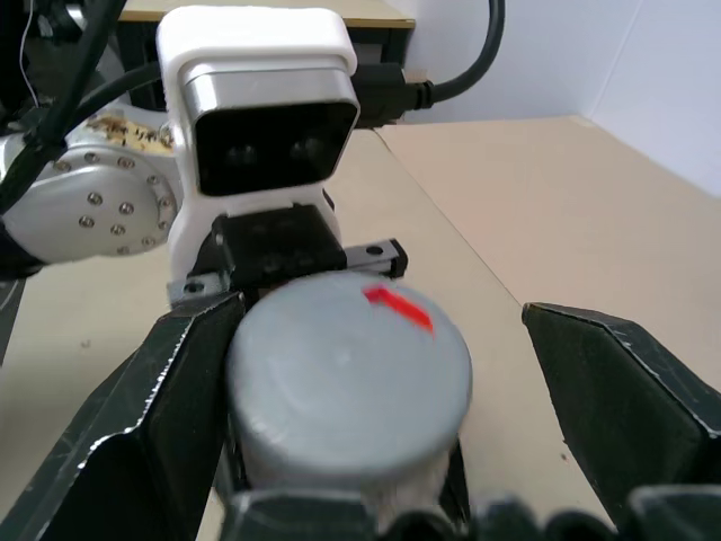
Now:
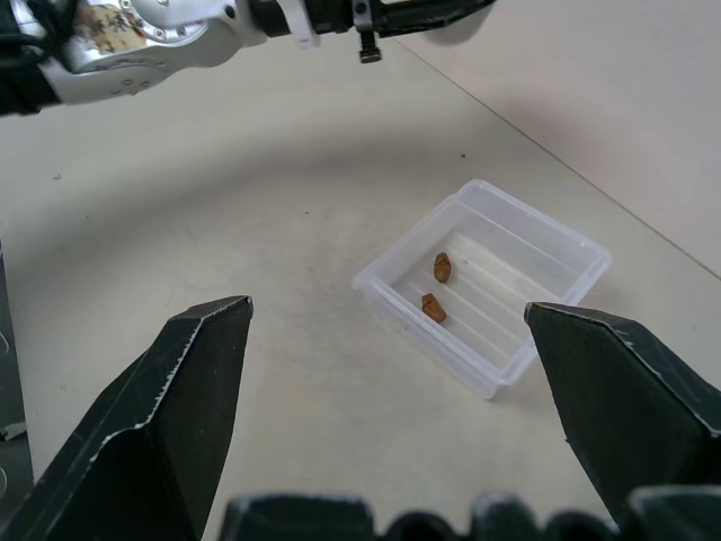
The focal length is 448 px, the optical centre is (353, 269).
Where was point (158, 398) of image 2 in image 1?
on the gripper
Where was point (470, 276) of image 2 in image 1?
out of view
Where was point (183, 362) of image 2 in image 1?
on the gripper
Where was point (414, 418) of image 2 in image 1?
out of view
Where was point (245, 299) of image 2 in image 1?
on the gripper
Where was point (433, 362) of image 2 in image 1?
out of view
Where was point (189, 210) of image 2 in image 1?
hidden
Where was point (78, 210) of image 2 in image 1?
hidden
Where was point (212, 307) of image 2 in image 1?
on the gripper
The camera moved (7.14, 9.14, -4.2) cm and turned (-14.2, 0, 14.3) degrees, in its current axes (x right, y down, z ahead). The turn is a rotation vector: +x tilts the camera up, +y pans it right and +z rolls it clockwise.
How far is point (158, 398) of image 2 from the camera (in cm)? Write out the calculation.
Same point in image 1: it moves with the camera, so can't triangulate
Estimated depth ≈ 6.1 cm
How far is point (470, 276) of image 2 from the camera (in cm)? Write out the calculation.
Same point in image 1: out of view, so can't triangulate
Estimated depth ≈ 28.8 cm
